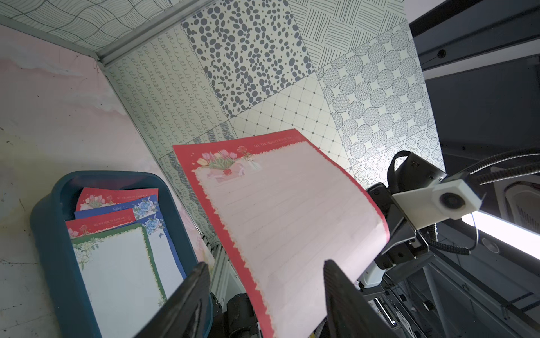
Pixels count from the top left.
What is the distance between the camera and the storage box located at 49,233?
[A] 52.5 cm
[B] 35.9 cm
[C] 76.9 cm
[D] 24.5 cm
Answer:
D
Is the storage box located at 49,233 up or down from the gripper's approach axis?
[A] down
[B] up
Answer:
A
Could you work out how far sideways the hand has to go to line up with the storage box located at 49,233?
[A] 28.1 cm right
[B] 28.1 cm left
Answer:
B
